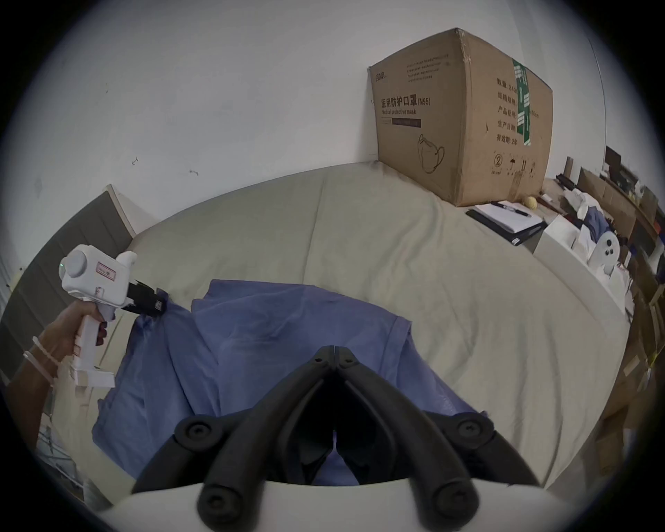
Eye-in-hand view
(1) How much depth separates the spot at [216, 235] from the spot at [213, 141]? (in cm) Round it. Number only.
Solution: 19
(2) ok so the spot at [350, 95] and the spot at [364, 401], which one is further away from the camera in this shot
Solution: spot at [350, 95]
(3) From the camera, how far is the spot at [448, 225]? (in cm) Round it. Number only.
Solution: 39
